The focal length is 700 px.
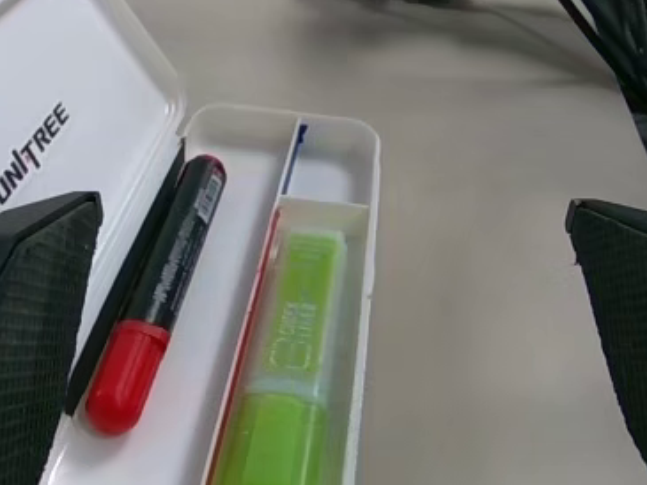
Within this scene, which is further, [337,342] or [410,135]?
[410,135]

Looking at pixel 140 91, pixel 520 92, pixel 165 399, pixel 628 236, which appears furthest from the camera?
pixel 520 92

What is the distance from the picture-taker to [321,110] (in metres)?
0.34

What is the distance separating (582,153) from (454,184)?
0.07m

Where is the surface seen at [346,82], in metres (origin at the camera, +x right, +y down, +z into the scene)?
(0.012, -0.084, 0.358)

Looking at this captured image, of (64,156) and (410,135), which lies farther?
(410,135)

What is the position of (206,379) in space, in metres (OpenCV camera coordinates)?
(-0.037, 0.043, 0.221)

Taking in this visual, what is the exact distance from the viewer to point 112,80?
26.9cm

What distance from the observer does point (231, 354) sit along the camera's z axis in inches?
8.99

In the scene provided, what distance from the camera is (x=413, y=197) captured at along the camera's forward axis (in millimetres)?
294

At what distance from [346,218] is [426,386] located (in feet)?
0.23

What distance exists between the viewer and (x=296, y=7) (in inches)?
16.33

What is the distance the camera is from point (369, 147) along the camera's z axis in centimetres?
29.4

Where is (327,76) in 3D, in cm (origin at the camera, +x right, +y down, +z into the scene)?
(0.1, -8.7, 36.0)

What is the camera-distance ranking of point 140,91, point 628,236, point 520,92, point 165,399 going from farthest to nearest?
point 520,92 > point 140,91 > point 165,399 > point 628,236

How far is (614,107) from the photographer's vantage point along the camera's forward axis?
0.36 metres

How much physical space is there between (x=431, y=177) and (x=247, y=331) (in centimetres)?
12.3

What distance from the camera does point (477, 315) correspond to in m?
0.25

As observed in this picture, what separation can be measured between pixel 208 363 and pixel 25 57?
0.394ft

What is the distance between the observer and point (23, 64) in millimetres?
226

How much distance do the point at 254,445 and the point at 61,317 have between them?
0.11 m

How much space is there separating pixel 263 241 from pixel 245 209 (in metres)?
0.02

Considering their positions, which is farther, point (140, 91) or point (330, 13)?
point (330, 13)
